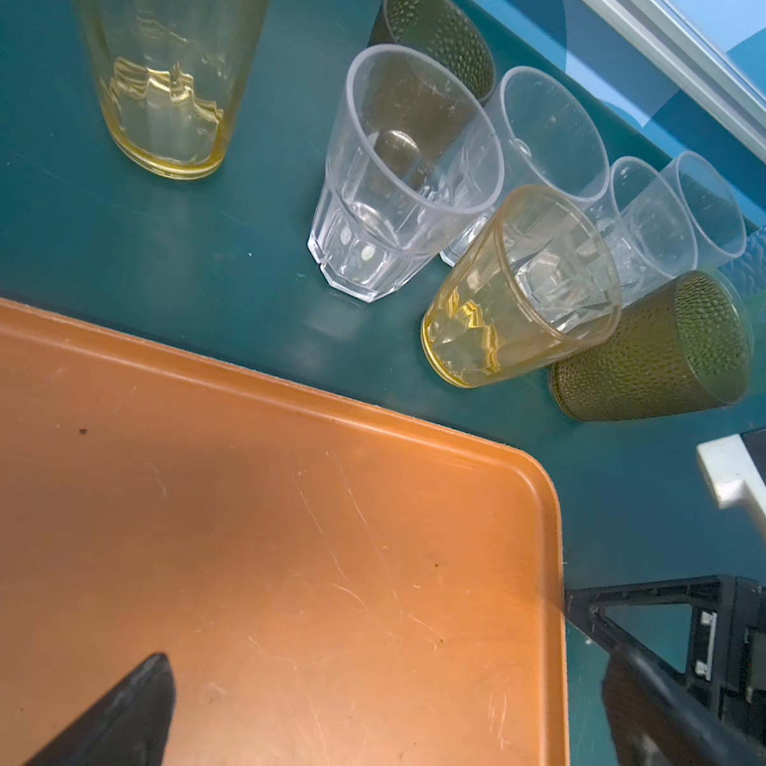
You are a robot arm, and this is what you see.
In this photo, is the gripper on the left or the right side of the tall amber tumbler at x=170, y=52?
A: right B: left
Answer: A
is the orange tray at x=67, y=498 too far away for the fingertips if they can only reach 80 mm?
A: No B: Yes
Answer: B
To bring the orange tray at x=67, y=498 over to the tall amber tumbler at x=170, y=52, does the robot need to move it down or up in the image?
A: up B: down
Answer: A
